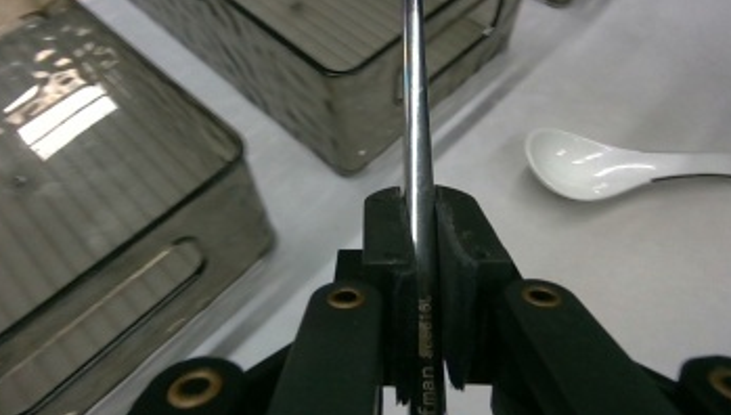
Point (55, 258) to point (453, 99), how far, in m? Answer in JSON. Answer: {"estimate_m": 0.23}
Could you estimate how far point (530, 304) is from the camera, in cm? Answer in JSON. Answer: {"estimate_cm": 7}
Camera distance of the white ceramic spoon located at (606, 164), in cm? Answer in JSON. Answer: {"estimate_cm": 23}
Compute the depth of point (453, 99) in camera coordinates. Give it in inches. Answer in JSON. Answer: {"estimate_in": 11}
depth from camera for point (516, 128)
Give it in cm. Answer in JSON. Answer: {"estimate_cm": 26}
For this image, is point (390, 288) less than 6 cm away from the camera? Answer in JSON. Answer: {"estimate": false}
